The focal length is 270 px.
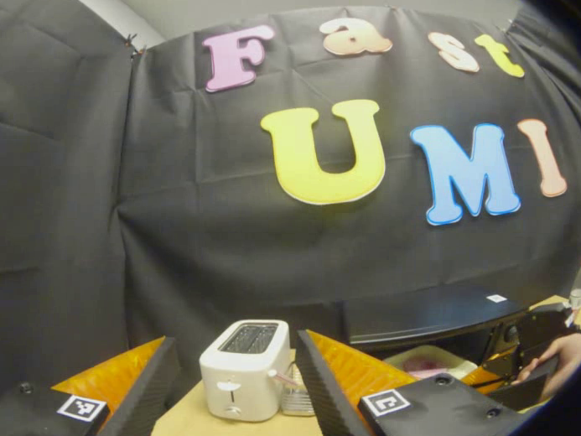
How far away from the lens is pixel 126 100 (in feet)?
2.807

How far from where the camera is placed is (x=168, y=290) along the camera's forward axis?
2.379 feet

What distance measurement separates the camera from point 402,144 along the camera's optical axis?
0.709 meters

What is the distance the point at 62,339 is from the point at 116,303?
0.223 metres

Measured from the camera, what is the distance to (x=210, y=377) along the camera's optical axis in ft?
1.154

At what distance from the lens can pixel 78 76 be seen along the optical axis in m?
0.620

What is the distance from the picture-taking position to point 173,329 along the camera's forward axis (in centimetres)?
72.0

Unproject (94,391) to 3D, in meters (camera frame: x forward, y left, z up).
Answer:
(0.063, 0.071, -0.080)

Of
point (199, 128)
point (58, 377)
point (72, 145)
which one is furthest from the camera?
point (199, 128)

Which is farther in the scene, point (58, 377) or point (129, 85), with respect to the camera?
point (129, 85)

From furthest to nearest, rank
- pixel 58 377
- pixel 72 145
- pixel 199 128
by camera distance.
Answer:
1. pixel 199 128
2. pixel 72 145
3. pixel 58 377

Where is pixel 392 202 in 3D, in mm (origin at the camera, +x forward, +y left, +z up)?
(689, -279, 46)

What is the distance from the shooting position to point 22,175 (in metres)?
0.415

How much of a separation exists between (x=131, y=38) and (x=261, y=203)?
138.3 cm

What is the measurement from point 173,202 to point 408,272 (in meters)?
0.702

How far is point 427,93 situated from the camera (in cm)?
72.0

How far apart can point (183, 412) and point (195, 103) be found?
41.50 inches

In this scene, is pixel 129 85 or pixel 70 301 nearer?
pixel 70 301

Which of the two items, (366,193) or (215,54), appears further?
(215,54)

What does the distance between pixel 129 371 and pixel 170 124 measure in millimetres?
934

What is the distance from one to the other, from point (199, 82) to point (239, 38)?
0.324 meters

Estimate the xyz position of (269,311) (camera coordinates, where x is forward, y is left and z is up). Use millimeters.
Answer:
(696, 48, -291)

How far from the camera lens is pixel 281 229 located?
712 millimetres
